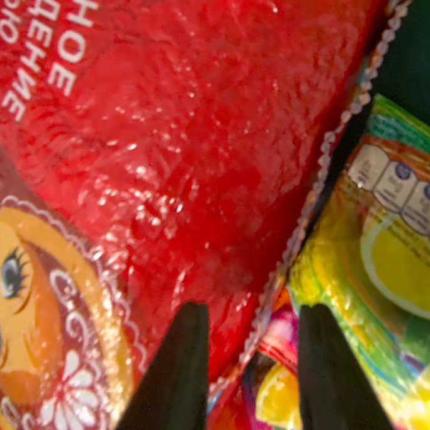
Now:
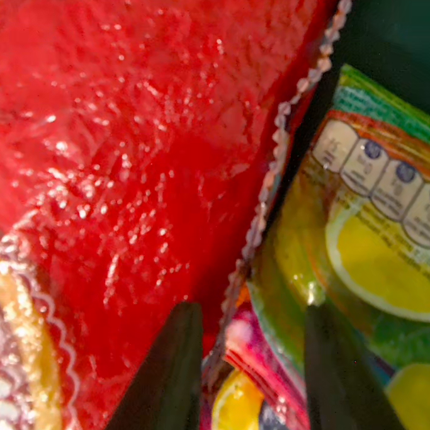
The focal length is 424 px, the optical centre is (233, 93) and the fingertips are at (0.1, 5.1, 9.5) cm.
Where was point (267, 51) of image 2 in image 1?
[314, 87]
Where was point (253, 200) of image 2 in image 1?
[296, 214]
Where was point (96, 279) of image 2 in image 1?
[166, 289]
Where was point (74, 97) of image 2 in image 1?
[152, 128]
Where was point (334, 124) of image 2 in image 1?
[368, 148]
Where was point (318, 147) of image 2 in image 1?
[353, 167]
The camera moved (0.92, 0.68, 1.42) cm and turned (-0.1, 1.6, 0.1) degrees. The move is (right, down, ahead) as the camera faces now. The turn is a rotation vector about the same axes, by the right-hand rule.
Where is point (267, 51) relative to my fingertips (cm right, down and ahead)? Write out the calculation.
In image 1: (314, 87)
Lens distortion: small
Without the rotation = (314, 87) rotated by (0.1, -1.6, -0.1) degrees = (302, 86)
Parallax in x = 302 - 267 = 35 px
Pixels from centre = 302 - 233 = 69 px
Depth = (focal length * move right - pixels from centre * move ahead) / parallax = (424 * 0.92 - 69 * 1.42) / 35 = (390.08 - 97.98) / 35 = 292.1 / 35 = 8.3 cm
Right of the camera = (x - centre x) * depth / focal length = (267 - 233) * 8.3 / 424 = 0.7 cm
Down from the camera = (y - centre y) * depth / focal length = (51 - 93) * 8.3 / 424 = -0.8 cm
Offset = (right, down, depth) - fingertips = (0.7, -0.8, 8.3) - (0.1, 5.1, 9.5) = (0.6, -5.9, -1.2) cm
Would the fingertips close on that exact spot? no
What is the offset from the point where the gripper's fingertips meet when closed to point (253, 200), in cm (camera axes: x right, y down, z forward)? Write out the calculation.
In image 1: (296, 214)
Lens distortion: small
Without the rotation = (296, 214) rotated by (0.1, -1.6, -0.1) degrees = (284, 213)
Parallax in x = 284 - 253 = 31 px
Pixels from centre = 284 - 233 = 51 px
Depth = (focal length * move right - pixels from centre * move ahead) / parallax = (424 * 0.92 - 51 * 1.42) / 31 = (390.08 - 72.42) / 31 = 317.66 / 31 = 10.2 cm
Right of the camera ~ 0.5 cm
Down from the camera ~ 2.4 cm
Offset = (right, down, depth) - fingertips = (0.5, 2.4, 10.2) - (0.1, 5.1, 9.5) = (0.4, -2.7, 0.7) cm
Would the fingertips close on that exact spot? no
